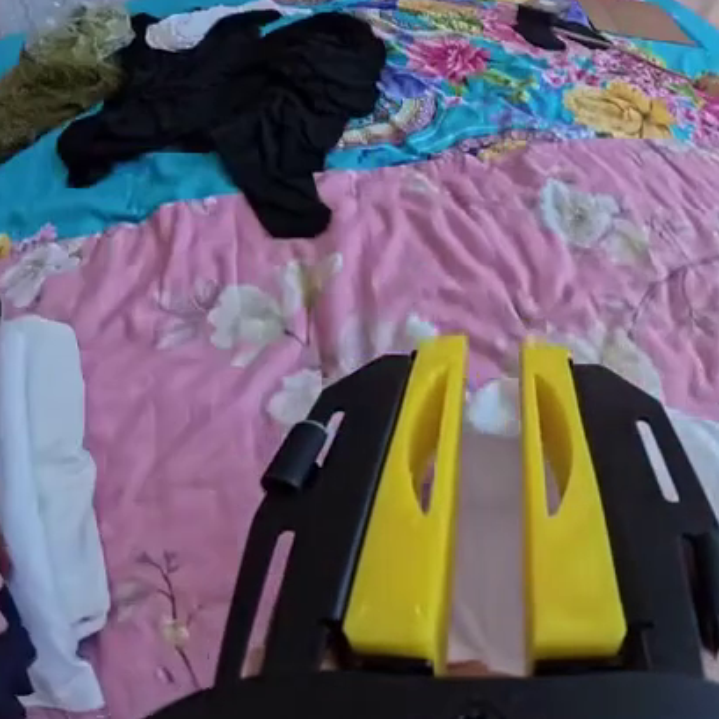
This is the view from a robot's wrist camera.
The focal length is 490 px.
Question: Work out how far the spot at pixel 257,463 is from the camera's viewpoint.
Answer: The depth of the spot at pixel 257,463 is 431 millimeters.

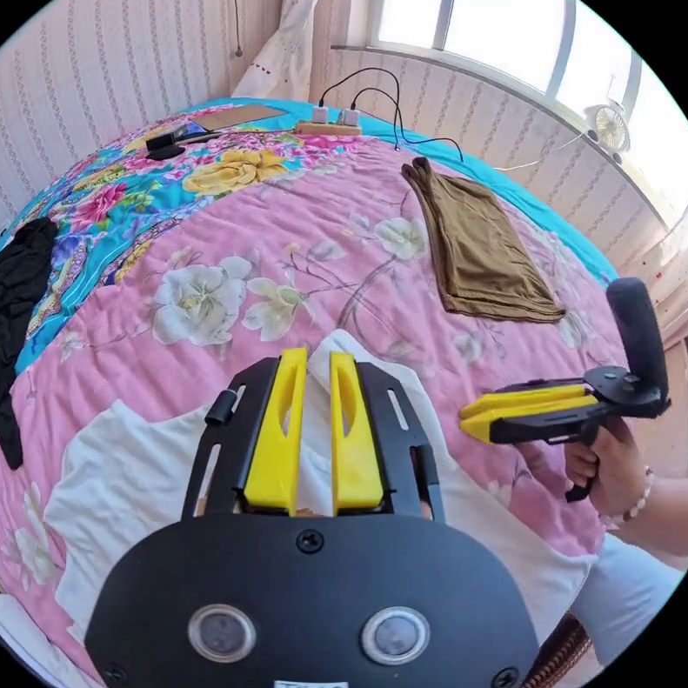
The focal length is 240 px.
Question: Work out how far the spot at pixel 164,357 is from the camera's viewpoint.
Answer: The depth of the spot at pixel 164,357 is 184 millimeters.

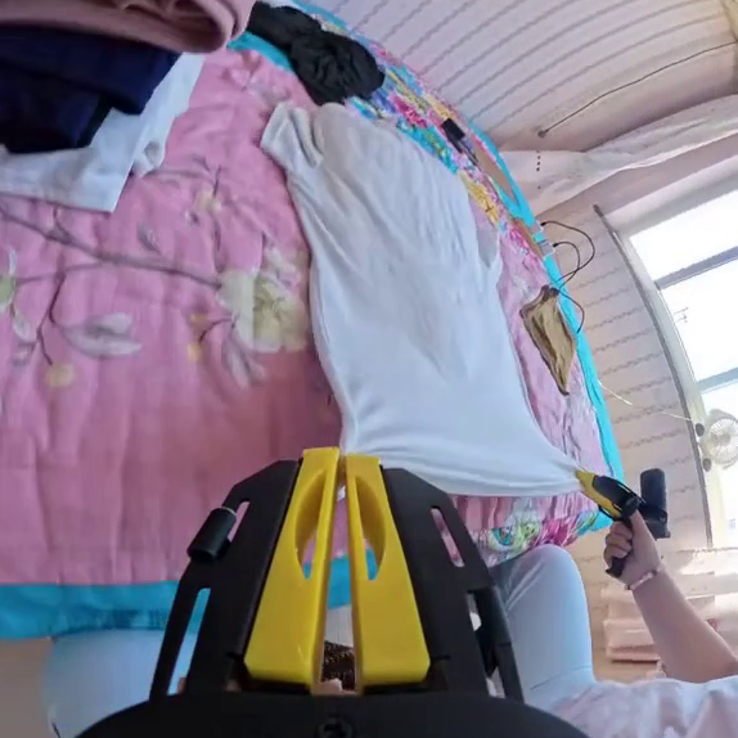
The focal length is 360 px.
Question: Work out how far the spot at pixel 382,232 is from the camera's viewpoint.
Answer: The depth of the spot at pixel 382,232 is 498 millimeters.

